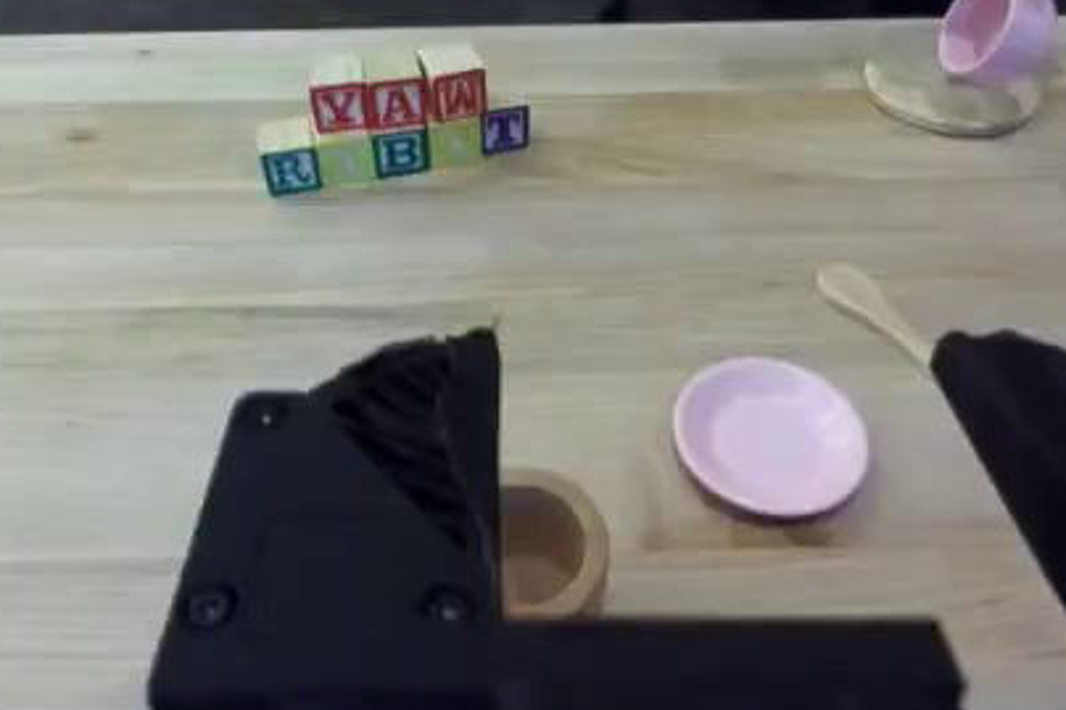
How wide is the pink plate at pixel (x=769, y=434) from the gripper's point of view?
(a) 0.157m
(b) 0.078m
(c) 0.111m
b
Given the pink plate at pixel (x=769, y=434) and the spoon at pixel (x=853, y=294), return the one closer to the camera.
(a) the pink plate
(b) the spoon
a
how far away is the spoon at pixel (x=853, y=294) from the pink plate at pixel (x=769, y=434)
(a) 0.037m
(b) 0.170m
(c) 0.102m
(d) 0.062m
c
